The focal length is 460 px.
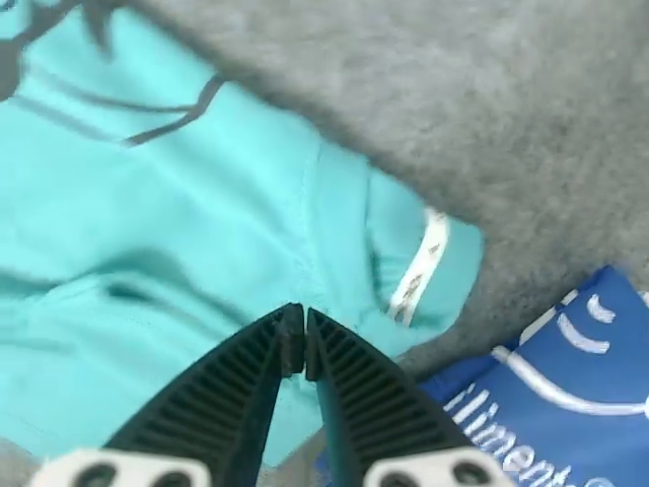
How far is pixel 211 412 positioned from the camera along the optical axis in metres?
0.089

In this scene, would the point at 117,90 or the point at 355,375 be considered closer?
the point at 355,375

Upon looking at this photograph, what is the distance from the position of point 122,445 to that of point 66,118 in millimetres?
134

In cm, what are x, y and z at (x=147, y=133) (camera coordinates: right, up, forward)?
(-6.8, 4.0, 16.7)

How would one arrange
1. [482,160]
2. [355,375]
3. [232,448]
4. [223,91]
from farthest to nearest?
[482,160], [223,91], [355,375], [232,448]

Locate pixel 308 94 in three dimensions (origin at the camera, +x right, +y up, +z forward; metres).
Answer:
(-0.010, 0.056, 0.170)

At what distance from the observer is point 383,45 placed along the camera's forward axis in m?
0.165

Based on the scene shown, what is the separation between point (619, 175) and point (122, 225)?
20.2cm

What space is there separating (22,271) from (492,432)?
0.664 feet

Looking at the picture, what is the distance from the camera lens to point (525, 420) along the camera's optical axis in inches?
7.28

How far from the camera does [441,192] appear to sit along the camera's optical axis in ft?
0.608

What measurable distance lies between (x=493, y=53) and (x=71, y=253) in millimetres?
182

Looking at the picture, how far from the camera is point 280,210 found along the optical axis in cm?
17.8

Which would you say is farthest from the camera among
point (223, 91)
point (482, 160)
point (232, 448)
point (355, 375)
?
point (482, 160)

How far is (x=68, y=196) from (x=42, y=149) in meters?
0.019

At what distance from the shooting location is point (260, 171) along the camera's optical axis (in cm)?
16.9

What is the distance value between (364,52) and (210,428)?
135 millimetres

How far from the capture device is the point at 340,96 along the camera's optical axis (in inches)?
6.72

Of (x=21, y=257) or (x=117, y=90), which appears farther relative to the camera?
(x=21, y=257)

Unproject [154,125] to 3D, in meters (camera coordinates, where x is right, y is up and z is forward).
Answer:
(-0.065, 0.043, 0.166)

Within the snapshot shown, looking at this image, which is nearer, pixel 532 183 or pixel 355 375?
pixel 355 375

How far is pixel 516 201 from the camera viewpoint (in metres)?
0.188

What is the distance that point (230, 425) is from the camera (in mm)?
87
